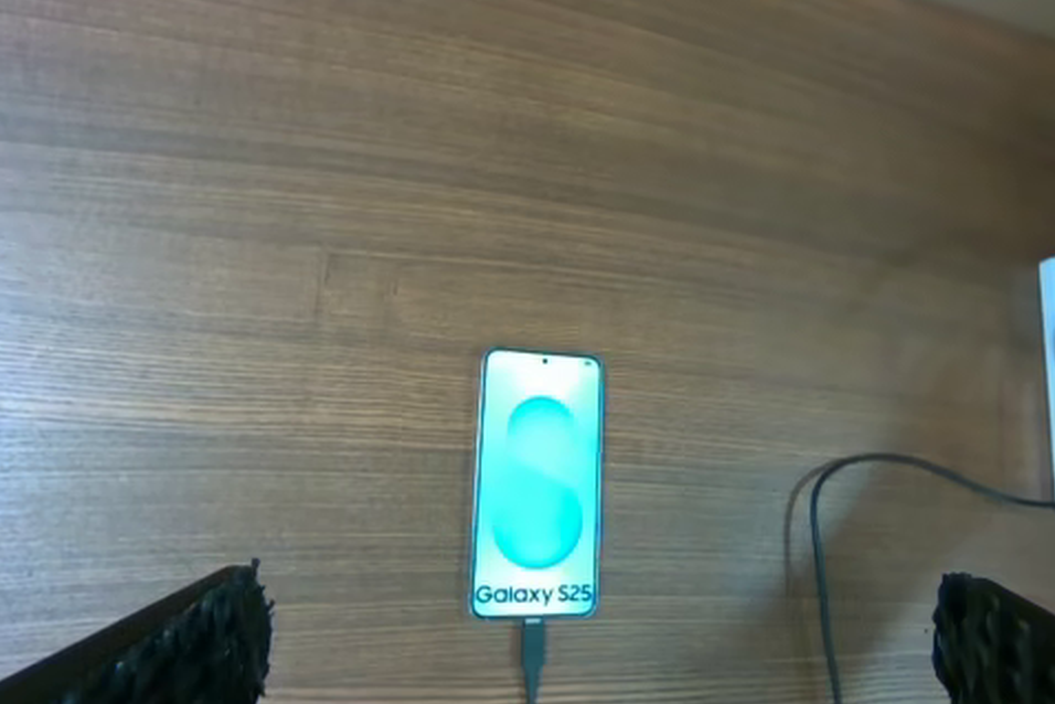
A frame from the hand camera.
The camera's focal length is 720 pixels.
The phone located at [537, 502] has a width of 7.0 centimetres.
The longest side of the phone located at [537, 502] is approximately 14.4 centimetres.
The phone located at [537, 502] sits 39.7 centimetres from the camera.
